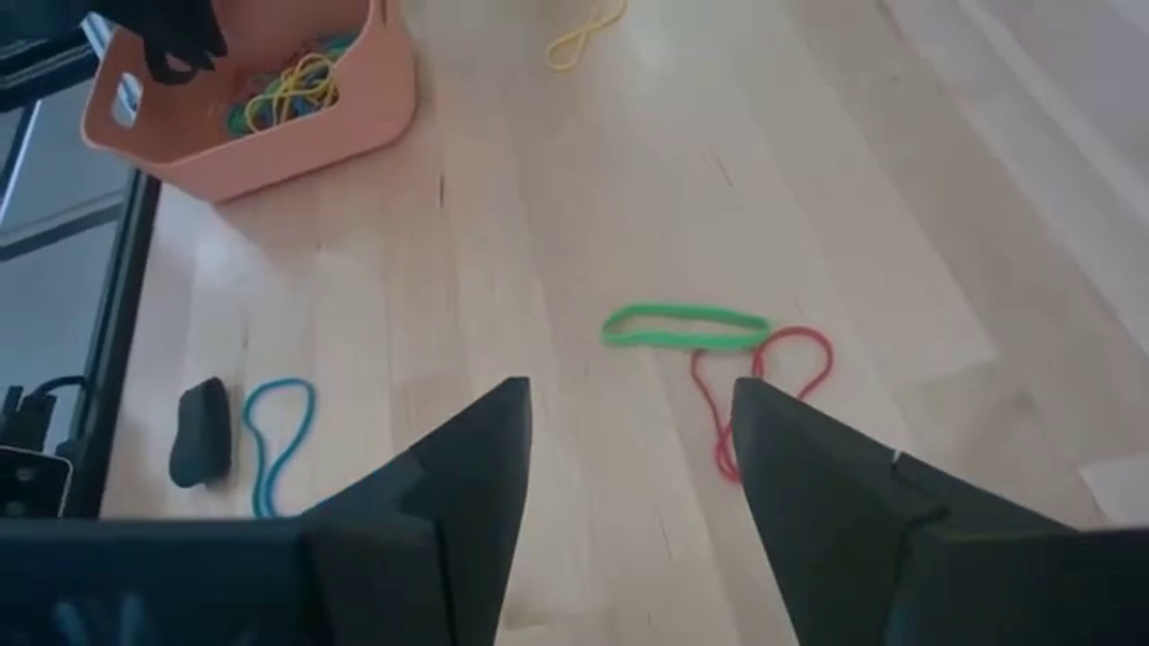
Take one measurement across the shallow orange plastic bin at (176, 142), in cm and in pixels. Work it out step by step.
Physical size ~ 21.0 cm
Edge pixels: (86, 140), (412, 43)
Apparent size = sqrt((412 - 86)**2 + (140 - 43)**2) = 340 px
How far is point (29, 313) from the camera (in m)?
0.423
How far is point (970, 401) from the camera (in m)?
0.243
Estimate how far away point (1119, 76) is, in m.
0.289
